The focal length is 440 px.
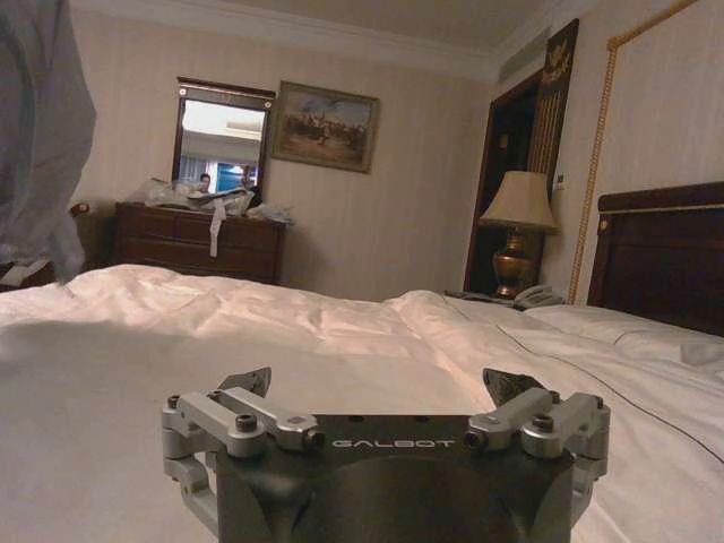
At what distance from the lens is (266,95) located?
3.524 metres

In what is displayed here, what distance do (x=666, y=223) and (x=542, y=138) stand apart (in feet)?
4.261

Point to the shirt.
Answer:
(40, 136)

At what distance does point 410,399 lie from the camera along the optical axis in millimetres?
700

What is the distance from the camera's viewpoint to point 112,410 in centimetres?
54.7

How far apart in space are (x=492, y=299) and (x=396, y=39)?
8.048 ft

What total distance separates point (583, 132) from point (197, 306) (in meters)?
2.244

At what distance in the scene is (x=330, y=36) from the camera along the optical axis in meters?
3.602

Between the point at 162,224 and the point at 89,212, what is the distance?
45.0 cm

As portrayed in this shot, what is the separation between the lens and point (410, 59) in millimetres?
3694

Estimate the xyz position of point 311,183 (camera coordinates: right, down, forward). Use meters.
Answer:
(-0.378, -0.763, 3.710)

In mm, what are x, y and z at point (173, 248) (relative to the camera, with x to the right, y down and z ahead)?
(-1304, -189, 3142)

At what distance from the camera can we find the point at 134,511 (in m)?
0.380

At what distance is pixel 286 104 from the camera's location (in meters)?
3.609

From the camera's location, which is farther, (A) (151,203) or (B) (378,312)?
(A) (151,203)

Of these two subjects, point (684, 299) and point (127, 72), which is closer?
point (684, 299)

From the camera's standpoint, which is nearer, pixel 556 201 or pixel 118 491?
pixel 118 491

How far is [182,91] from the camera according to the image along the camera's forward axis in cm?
344.6
